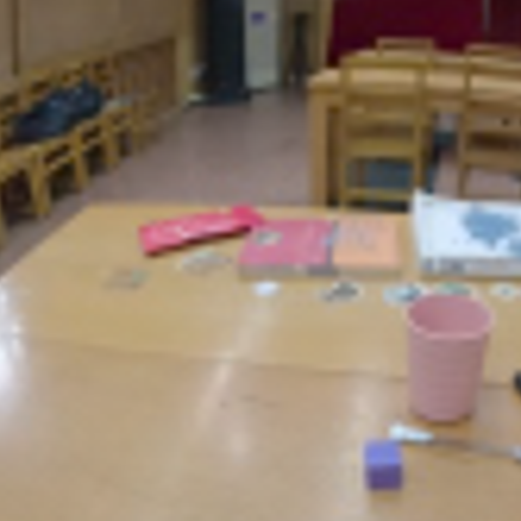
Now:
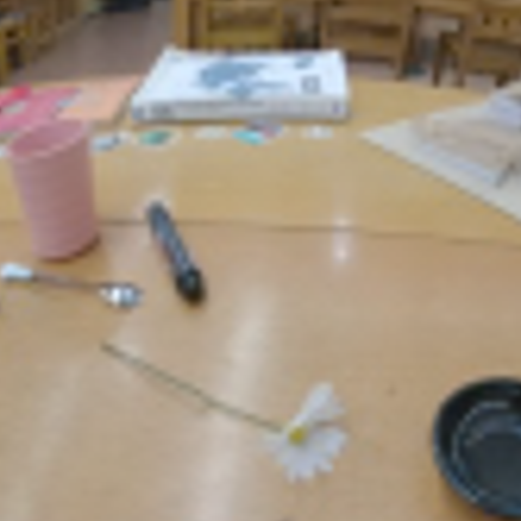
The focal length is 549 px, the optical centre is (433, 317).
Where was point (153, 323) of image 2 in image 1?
out of view
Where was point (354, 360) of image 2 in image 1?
out of view
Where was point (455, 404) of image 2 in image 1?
out of view
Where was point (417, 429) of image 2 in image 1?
out of view
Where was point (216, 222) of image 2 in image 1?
out of view
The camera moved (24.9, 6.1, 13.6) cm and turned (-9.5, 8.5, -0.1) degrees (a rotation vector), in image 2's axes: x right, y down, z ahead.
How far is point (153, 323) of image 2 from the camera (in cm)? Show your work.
In image 1: out of view, so can't triangulate
Depth by eye ≈ 35.0 cm
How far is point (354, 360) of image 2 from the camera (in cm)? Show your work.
In image 1: out of view, so can't triangulate
Depth by eye ≈ 35.6 cm
